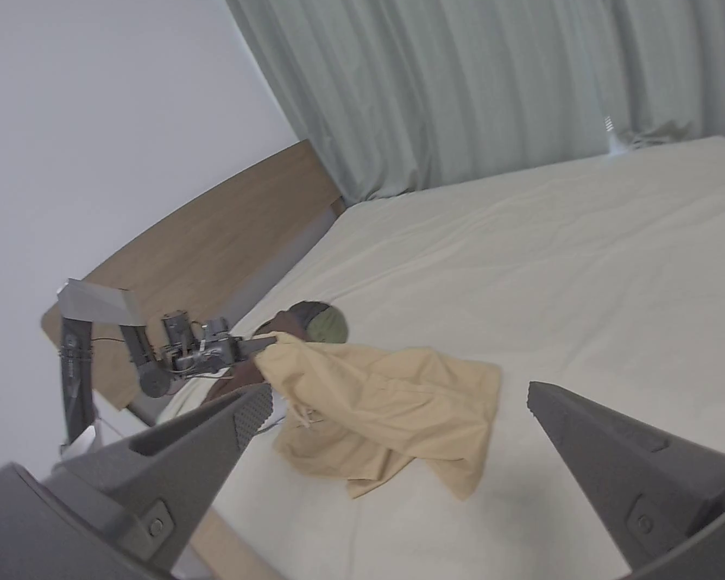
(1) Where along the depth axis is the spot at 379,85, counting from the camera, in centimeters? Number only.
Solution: 110.1
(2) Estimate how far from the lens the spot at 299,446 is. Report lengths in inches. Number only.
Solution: 21.0
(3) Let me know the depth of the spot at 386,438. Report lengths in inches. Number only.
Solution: 16.7
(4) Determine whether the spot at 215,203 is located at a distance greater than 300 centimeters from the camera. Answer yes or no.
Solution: no
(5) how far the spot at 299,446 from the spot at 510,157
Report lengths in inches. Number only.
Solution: 51.4
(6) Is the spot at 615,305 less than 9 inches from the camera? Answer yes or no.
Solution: no
